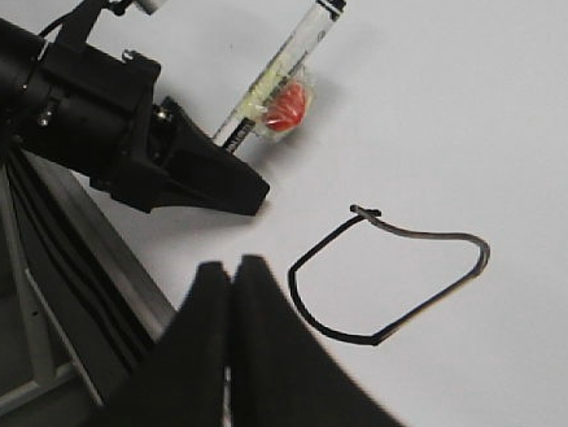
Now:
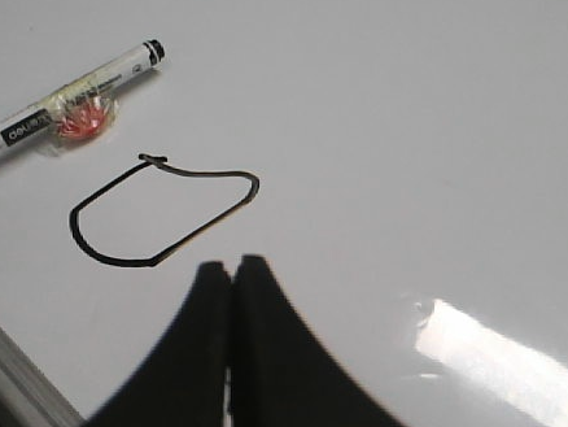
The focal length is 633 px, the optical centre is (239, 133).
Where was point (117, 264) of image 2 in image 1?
[338, 337]
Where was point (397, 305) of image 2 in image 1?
out of view
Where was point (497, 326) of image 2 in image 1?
out of view
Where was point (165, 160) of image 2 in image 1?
[378, 214]
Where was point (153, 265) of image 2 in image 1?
[375, 344]
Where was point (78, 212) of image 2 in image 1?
[295, 272]
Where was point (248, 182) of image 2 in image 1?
[476, 248]
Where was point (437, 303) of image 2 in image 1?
out of view
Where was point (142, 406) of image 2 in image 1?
on the gripper
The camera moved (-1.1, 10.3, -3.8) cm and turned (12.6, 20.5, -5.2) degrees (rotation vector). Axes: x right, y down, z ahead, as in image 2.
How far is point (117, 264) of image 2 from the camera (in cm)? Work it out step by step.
Same point in image 1: (338, 337)
Lens distortion: small
Corrected for the turn = (338, 337) rotated by (-12.6, -20.5, 5.2) degrees = (78, 509)
Disparity in y = 509 - 264 = 245 px
Pixels from centre = 509 - 133 = 376 px
Depth = (focal length * move down - pixels from centre * move ahead) / disparity = (633 * 10.3 - 376 * (-3.8)) / 245 = (6519.9 - (-1428.8)) / 245 = 7948.7 / 245 = 32.4 cm
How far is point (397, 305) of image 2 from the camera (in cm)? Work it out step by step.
Same point in image 1: out of view, so can't triangulate
Depth: about 29.4 cm
